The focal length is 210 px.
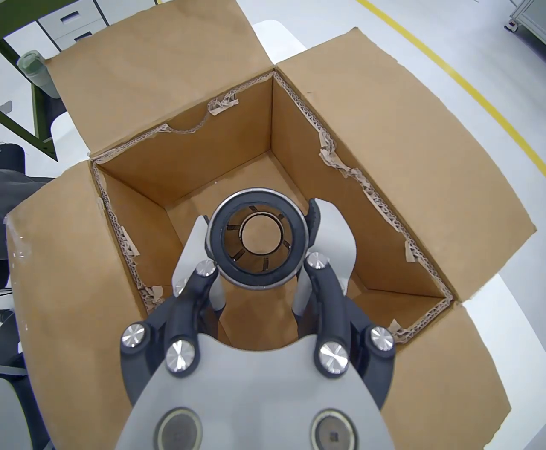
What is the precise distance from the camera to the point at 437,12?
1469mm

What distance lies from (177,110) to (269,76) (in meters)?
0.113

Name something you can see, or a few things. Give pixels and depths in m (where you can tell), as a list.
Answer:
- open box (376, 140): 0.196 m
- round metal ring (259, 276)

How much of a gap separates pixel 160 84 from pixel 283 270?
0.781 feet

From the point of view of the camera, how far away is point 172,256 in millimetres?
269

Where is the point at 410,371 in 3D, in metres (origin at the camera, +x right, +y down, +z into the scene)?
(0.115, 0.123, 0.147)

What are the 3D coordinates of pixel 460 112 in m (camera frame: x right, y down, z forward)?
(1.260, -0.665, 1.174)

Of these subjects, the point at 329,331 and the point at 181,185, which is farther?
the point at 181,185

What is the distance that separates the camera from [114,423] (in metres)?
0.139

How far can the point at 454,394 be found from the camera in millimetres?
140

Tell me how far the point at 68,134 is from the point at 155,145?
0.328 m

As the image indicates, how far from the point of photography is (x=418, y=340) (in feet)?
0.500

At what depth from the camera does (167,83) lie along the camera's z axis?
0.213m

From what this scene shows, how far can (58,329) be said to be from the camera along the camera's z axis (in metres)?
0.157

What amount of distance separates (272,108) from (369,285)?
0.958ft

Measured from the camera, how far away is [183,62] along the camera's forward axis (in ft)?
0.705

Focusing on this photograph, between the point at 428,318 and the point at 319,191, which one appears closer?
the point at 428,318

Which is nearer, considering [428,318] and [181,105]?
[428,318]
